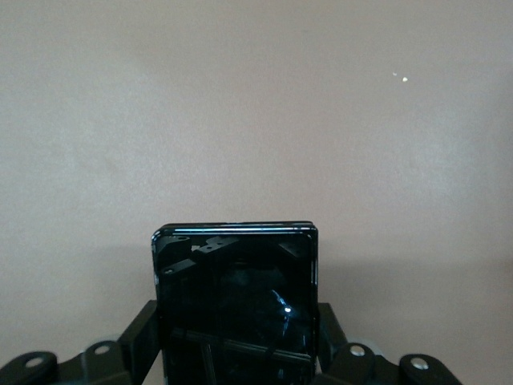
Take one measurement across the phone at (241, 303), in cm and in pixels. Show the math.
True span ≈ 6.9 cm
Edges: (158, 305), (317, 302)
Span in pixels = √((317 - 158)² + (305 - 302)²) = 159 px
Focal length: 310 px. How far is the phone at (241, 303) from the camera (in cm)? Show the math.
Distance = focal length · true span / span in pixels = 310 · 6.9 / 159 = 13.5 cm
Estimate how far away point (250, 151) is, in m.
0.21
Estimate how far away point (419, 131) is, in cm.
22.6
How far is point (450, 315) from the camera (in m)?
0.22
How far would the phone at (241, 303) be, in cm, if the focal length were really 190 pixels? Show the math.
Distance = focal length · true span / span in pixels = 190 · 6.9 / 159 = 8.2 cm
